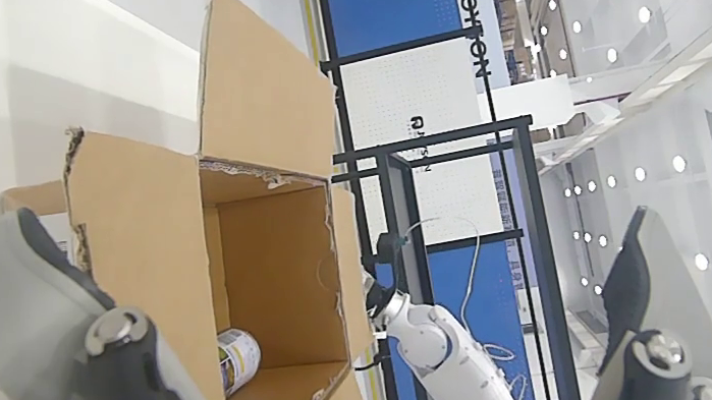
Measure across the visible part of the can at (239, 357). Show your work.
Real size ≈ 5.9 cm
Edges: (237, 329), (242, 386)
Size in pixels = √((242 - 237)² + (386 - 329)²) = 57 px
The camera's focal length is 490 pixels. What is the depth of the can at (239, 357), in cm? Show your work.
Distance from the camera = focal length · real size / size in pixels = 490 · 5.9 / 57 = 50.7 cm
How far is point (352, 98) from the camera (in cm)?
347.5
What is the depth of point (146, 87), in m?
0.533
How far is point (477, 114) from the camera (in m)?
3.323
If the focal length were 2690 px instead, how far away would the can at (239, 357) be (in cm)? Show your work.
Distance from the camera = focal length · real size / size in pixels = 2690 · 5.9 / 57 = 278.4 cm
